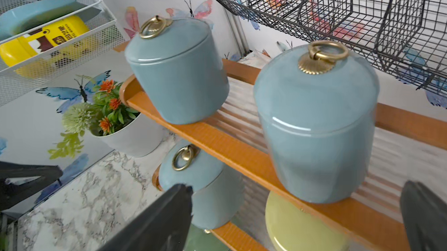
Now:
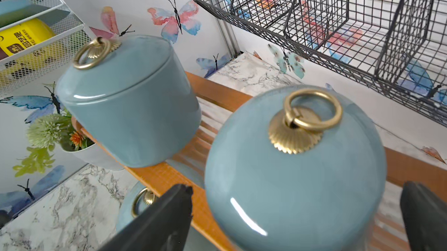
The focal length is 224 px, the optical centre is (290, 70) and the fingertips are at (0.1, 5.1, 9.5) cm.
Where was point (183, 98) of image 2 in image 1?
[216, 71]
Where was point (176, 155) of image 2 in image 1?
[209, 118]
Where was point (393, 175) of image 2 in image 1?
[390, 123]
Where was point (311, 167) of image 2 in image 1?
[327, 83]
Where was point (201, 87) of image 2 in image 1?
[226, 68]
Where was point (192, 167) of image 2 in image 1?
[222, 128]
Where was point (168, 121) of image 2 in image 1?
[206, 87]
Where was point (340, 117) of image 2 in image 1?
[347, 54]
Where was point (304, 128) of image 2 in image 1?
[323, 58]
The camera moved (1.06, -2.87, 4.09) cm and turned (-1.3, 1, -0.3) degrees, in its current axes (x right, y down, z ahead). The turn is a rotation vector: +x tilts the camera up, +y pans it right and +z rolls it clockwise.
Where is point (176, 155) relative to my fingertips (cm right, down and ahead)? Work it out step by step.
Match in image 1: (209, 118)
Lens distortion: small
With the camera's turn undone = (209, 118) rotated by (1.3, -1, 0.3) degrees = (205, 113)
Parallax in y = 113 − 155 = -42 px
Pixels from centre = 113 − 70 = 43 px
Depth = (focal length × move down − pixels from centre × move ahead) / parallax = (224 × (-2.87) − 43 × 4.09) / (-42) = (-642.88 − 175.87) / (-42) = -818.75 / (-42) = 19.5 cm
Right of the camera ≈ -10.0 cm
Down from the camera ≈ 6.9 cm
From the fingertips = (right, down, depth) − fingertips = (-10.0, 6.9, 19.5) − (0.1, 5.1, 9.5) = (-10.1, 1.8, 10.0) cm
Is that point where the fingertips would close? no
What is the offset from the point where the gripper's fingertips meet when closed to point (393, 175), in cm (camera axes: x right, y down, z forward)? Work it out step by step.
Match in image 1: (390, 123)
Lens distortion: small
With the camera's turn undone = (390, 123) rotated by (1.3, -1, 0.3) degrees = (385, 118)
Parallax in y = 118 − 175 = -57 px
Pixels from centre = 118 − 70 = 48 px
Depth = (focal length × move down − pixels from centre × move ahead) / parallax = (224 × (-2.87) − 48 × 4.09) / (-57) = (-642.88 − 196.32) / (-57) = -839.2 / (-57) = 14.7 cm
Right of the camera ≈ 6.7 cm
Down from the camera ≈ 6.5 cm
From the fingertips = (right, down, depth) − fingertips = (6.7, 6.5, 14.7) − (0.1, 5.1, 9.5) = (6.6, 1.4, 5.2) cm
Is that point where the fingertips would close? no
